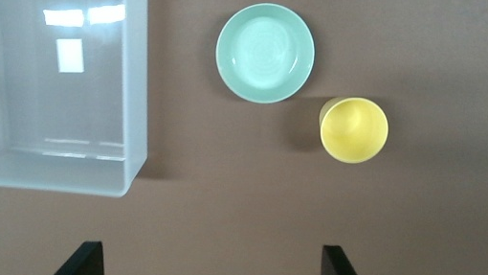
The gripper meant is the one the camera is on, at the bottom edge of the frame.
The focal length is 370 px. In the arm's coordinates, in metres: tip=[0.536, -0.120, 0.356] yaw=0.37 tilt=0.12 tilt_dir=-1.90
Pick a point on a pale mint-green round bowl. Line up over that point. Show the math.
Pale mint-green round bowl: pixel (264, 44)
Going straight down, the gripper lands at: (249, 122)
Error right in the image ~ 0.022 m
Error up in the image ~ 0.106 m
Image right, in the arm's axes = (cos(yaw), sin(yaw)) = (cos(0.37), sin(0.37)) = (0.932, 0.362)
Image up, in the arm's axes = (-sin(yaw), cos(yaw)) = (-0.362, 0.932)
Move = error right * image right + error up * image up = 0.022 * (0.932, 0.362) + 0.106 * (-0.362, 0.932) = (-0.018, 0.107) m
Target = tip + move = (0.536, -0.120) + (-0.018, 0.107) = (0.518, -0.013) m
Length of the move = sqrt((-0.018)**2 + 0.107**2) = 0.109 m
Lined up to begin with (within 0.02 m)? 0.109 >= 0.02, so no
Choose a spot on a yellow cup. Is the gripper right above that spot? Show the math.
Yellow cup: pixel (353, 123)
Going straight down, the gripper lands at: (249, 122)
Error right in the image ~ 0.141 m
Error up in the image ~ 0.001 m
Image right, in the arm's axes = (cos(yaw), sin(yaw)) = (cos(0.37), sin(0.37)) = (0.932, 0.362)
Image up, in the arm's axes = (-sin(yaw), cos(yaw)) = (-0.362, 0.932)
Move = error right * image right + error up * image up = 0.141 * (0.932, 0.362) + 0.001 * (-0.362, 0.932) = (0.131, 0.052) m
Target = tip + move = (0.536, -0.120) + (0.131, 0.052) = (0.667, -0.068) m
Length of the move = sqrt(0.131**2 + 0.052**2) = 0.141 m
Lined up (within 0.02 m)? 0.141 >= 0.02, so no
